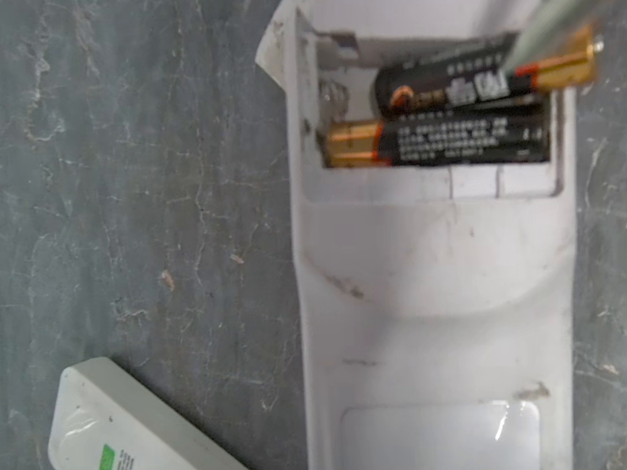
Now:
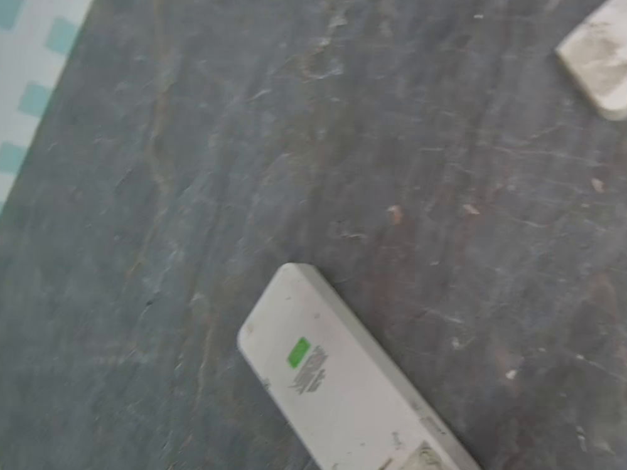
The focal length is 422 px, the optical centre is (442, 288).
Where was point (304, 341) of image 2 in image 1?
[108, 448]
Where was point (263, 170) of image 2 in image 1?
[28, 259]
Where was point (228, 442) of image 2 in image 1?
out of view
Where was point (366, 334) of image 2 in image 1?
[177, 417]
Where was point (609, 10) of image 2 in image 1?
[289, 2]
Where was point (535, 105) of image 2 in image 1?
[262, 126]
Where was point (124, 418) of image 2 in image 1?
out of view
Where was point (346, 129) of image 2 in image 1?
[92, 194]
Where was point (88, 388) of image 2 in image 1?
out of view
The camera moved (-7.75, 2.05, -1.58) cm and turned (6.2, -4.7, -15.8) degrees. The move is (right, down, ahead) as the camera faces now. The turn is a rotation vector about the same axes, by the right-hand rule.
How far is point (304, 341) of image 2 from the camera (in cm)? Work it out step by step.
In image 1: (108, 448)
Lens distortion: small, but non-square pixels can throw off triangulation
Estimated depth ≈ 20.4 cm
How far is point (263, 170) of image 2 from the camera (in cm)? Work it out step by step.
In image 1: (28, 259)
Lens distortion: small, but non-square pixels can throw off triangulation
Estimated depth ≈ 24.6 cm
